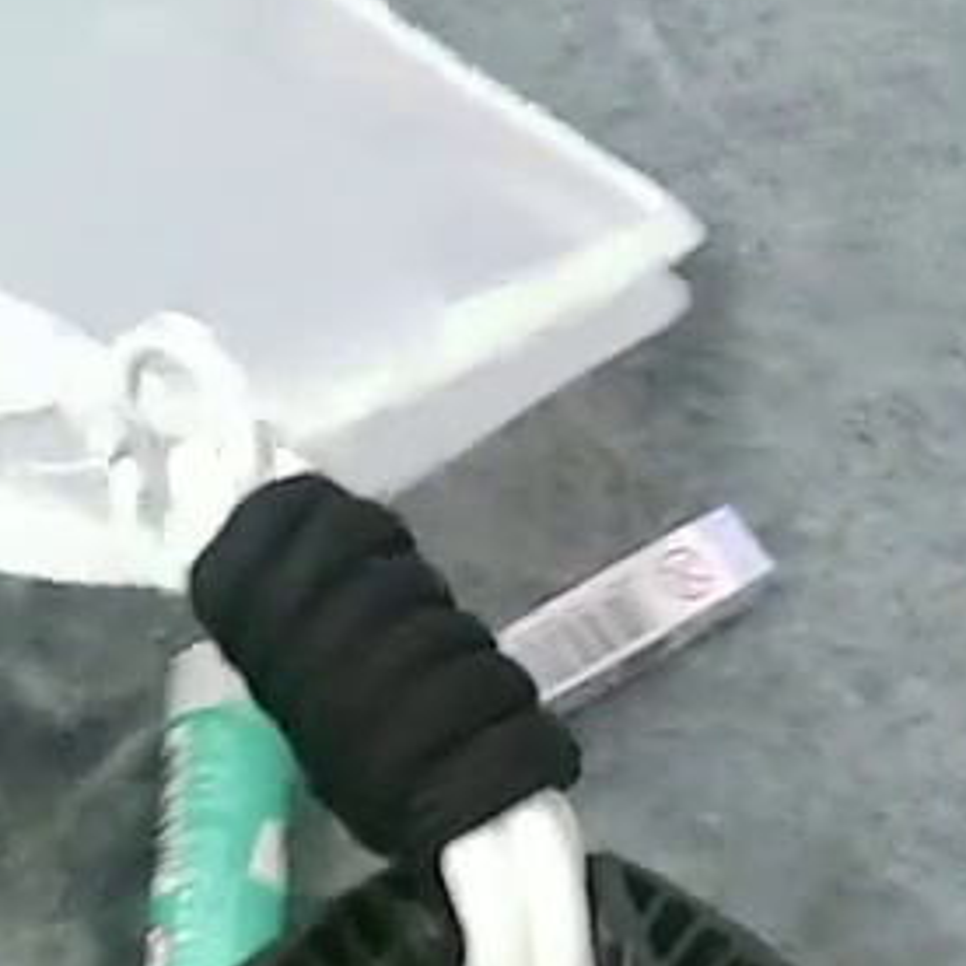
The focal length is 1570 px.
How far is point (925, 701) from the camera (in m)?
0.29
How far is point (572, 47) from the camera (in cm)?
35.6
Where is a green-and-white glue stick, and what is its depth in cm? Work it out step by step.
Pixel: (229, 764)
Edges: (158, 838), (283, 849)
Size in pixels = √((283 − 158)² + (849 − 838)²) = 125 px
Real size ≈ 2.0 cm
Depth = focal length × real size ÷ size in pixels = 1570 × 2.0 ÷ 125 = 25.1 cm
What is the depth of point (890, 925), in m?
0.27
